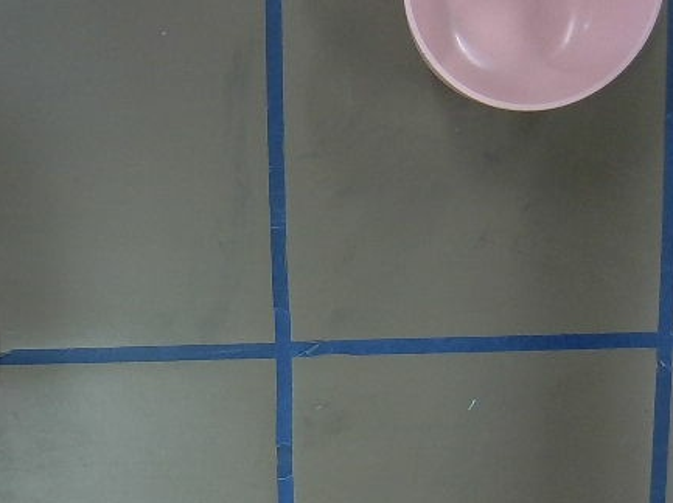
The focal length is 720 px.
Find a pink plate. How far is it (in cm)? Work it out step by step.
Pixel: (526, 36)
Edge pixels: (414, 36), (647, 36)
Apparent span = 647 - 414 = 233 px
True span ≈ 12.5 cm
Depth = focal length · true span / apparent span = 720 · 12.5 / 233 = 38.6 cm
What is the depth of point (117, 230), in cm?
45.3
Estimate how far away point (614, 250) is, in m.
0.444
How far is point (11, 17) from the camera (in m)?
0.439
